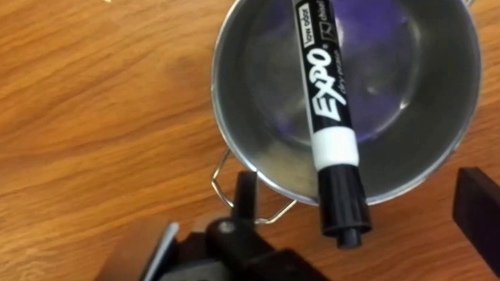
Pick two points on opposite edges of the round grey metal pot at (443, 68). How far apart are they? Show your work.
True size ~ 10.2 cm
Opposite edges: (212, 70), (481, 70)
Apparent size = 481 - 212 = 269 px
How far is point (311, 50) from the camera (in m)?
0.18
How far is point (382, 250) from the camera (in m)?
0.25
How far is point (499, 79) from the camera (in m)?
0.23
